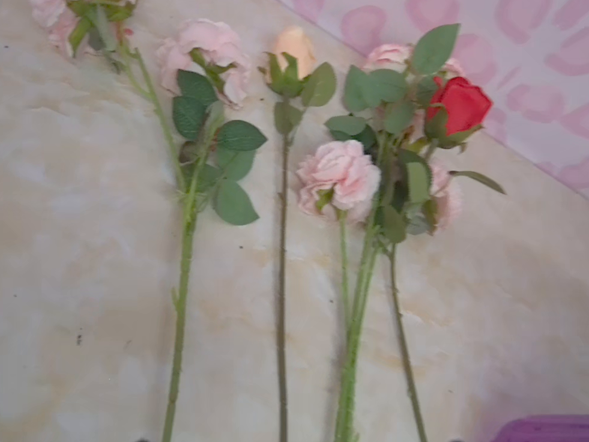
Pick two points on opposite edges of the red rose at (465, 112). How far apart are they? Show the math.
Actual span ~ 4.9 cm
Endpoints: (436, 92), (481, 123)
Apparent span = sqrt((481 - 436)**2 + (123 - 92)**2) = 55 px
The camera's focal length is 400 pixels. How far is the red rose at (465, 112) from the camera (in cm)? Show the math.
Distance from the camera = focal length * actual span / apparent span = 400 * 4.9 / 55 = 35.6 cm
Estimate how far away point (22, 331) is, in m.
0.23
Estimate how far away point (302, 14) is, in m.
0.53
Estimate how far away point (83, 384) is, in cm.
22.5
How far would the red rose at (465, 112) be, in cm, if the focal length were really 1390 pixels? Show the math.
Distance from the camera = focal length * actual span / apparent span = 1390 * 4.9 / 55 = 123.8 cm
